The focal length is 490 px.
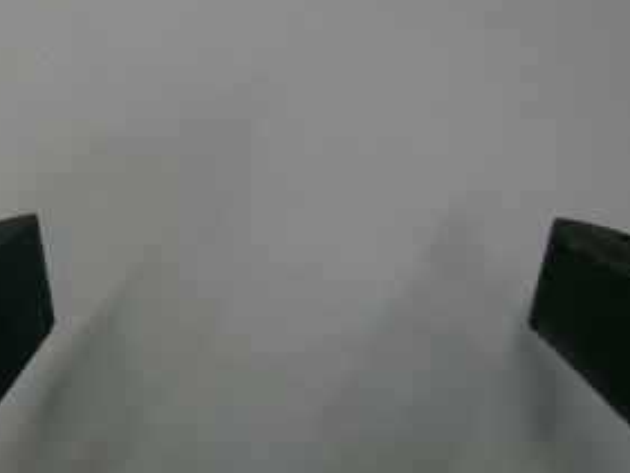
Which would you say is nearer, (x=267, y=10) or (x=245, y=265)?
(x=245, y=265)

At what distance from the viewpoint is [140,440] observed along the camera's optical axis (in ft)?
0.315

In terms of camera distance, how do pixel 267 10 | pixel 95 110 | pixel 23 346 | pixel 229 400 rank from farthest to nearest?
pixel 267 10
pixel 95 110
pixel 229 400
pixel 23 346

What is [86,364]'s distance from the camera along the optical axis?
0.102 metres

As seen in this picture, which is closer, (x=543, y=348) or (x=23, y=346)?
(x=23, y=346)

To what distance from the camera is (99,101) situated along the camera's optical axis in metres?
0.135

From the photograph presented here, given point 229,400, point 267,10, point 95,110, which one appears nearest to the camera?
point 229,400

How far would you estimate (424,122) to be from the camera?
0.139 meters

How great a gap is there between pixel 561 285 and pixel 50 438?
102mm

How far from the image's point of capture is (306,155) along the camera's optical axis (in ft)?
0.433

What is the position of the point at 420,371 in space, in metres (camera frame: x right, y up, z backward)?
(0.023, -0.029, -0.109)

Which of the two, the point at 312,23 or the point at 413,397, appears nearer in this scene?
the point at 413,397

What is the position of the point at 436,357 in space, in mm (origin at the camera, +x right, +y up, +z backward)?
(26, -27, -111)

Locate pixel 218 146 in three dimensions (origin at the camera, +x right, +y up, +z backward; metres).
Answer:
(-0.026, 0.024, -0.131)

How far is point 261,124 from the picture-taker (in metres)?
0.135

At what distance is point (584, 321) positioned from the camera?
82 millimetres

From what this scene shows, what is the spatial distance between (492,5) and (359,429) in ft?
0.447

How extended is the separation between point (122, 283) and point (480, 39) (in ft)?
0.415

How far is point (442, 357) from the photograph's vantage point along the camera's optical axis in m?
0.111

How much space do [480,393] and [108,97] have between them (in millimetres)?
123

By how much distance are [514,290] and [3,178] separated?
13.2 centimetres

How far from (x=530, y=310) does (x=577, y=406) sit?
2.2cm

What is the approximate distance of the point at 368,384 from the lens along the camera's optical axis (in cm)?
10.7
